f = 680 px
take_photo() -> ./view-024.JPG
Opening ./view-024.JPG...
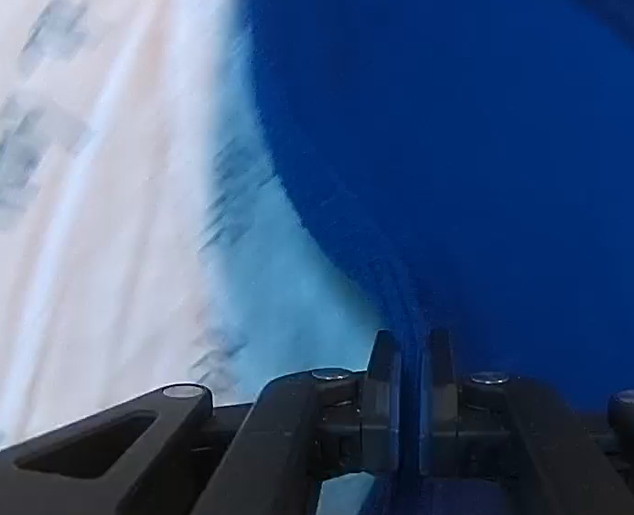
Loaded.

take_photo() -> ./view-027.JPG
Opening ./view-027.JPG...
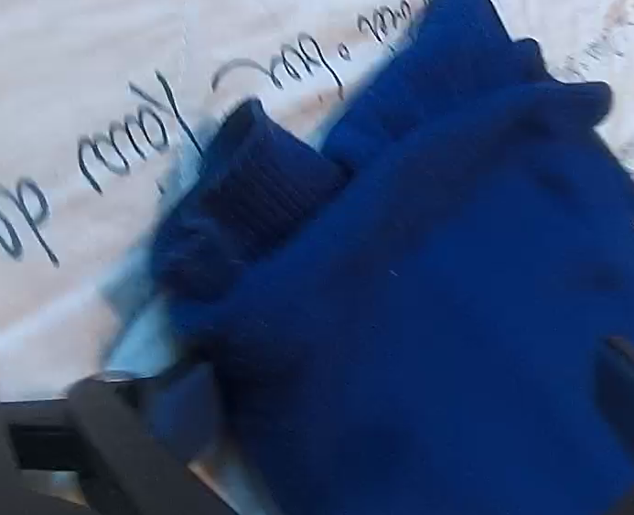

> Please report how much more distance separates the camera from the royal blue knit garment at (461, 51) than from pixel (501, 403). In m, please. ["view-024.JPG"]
0.182 metres
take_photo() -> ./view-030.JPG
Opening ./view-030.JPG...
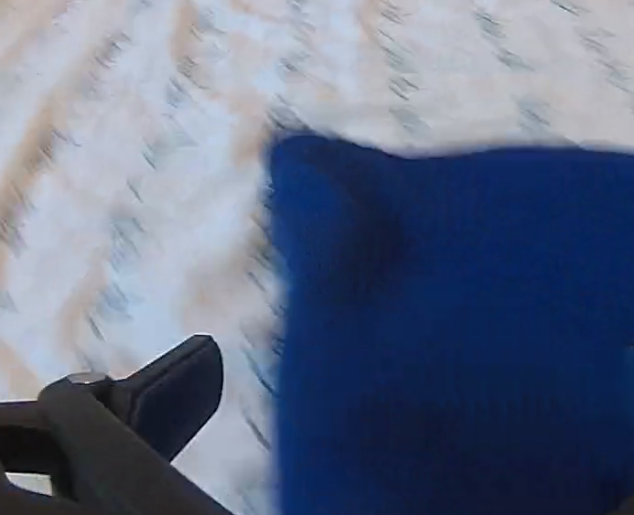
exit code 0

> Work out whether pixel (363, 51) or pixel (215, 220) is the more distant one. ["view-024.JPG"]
pixel (363, 51)
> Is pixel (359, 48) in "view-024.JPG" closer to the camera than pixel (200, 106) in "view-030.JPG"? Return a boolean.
true
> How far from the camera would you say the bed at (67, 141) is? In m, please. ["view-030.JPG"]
0.365 metres
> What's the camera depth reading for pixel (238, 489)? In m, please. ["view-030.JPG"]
0.211 metres
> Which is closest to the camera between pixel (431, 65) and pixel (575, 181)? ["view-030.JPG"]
pixel (575, 181)
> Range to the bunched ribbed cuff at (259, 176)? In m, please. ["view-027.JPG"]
0.165 metres
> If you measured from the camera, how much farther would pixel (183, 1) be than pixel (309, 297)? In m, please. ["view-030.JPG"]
0.270 metres
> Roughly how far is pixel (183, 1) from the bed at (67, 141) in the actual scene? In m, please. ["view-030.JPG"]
0.191 metres
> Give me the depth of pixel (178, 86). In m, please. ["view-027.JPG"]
0.178 metres
